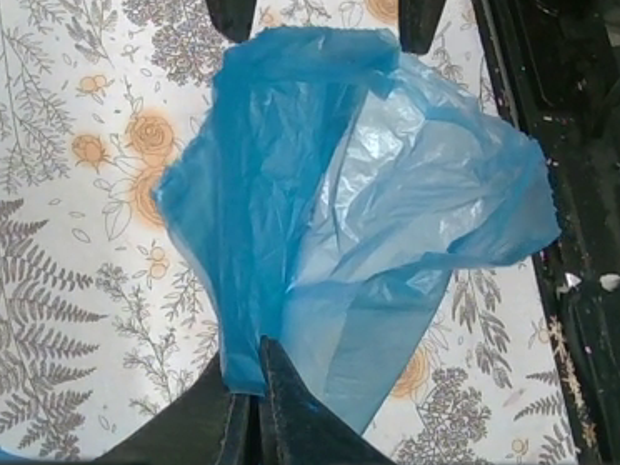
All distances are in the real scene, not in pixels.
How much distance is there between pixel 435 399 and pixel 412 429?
2.4 cm

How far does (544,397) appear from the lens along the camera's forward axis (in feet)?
1.362

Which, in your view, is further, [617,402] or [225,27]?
[617,402]

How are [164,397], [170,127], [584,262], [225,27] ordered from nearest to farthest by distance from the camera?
1. [225,27]
2. [164,397]
3. [170,127]
4. [584,262]

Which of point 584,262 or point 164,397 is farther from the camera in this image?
point 584,262

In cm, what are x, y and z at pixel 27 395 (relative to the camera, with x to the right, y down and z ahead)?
(-15.5, 9.0, 34.3)

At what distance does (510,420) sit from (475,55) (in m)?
0.256

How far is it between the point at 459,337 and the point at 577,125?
187mm

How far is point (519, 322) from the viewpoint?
16.83 inches

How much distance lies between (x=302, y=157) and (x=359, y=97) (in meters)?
0.022

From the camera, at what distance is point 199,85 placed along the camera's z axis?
16.87 inches

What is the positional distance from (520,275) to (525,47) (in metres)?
0.171

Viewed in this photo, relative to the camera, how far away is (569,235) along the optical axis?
1.513 feet

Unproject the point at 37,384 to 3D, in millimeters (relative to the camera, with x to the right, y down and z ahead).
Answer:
(-151, 84, 347)

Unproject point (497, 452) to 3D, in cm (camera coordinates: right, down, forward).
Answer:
(11.3, 13.3, 39.7)

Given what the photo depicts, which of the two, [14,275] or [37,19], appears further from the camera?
[37,19]

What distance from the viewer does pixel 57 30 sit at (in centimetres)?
41.6

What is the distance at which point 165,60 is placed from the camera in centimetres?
42.8

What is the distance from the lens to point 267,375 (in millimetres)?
112

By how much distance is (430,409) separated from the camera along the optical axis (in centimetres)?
39.5

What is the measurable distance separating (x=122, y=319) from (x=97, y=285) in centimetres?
2.5

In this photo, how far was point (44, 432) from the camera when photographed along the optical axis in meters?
0.339

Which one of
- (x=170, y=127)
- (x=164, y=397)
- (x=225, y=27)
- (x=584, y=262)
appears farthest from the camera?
(x=584, y=262)
